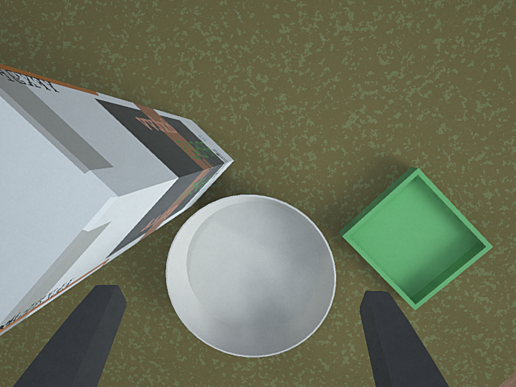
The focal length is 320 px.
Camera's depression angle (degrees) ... 81
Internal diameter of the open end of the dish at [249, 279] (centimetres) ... 10.0
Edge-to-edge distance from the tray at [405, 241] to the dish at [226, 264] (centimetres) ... 1.2
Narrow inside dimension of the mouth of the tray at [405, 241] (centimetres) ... 5.4
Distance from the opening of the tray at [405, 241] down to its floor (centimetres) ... 0.8
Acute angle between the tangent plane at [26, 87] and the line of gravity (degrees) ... 0
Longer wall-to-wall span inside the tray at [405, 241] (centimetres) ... 6.0
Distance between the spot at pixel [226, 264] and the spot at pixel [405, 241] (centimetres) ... 11.5
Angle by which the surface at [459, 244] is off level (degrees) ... 0
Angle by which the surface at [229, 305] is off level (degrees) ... 0
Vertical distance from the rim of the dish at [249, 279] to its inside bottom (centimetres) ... 1.8
